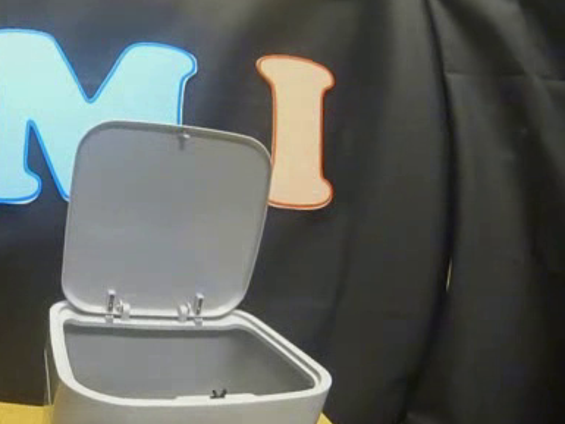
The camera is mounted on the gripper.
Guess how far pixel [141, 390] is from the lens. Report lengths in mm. About 427 mm
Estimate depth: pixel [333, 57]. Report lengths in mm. About 885 mm
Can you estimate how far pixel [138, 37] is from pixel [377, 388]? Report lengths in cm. About 88.8 cm
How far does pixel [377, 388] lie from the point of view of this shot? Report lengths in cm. About 94.7 cm
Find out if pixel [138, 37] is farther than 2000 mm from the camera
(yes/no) No
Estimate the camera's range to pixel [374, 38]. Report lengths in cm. About 94.6 cm
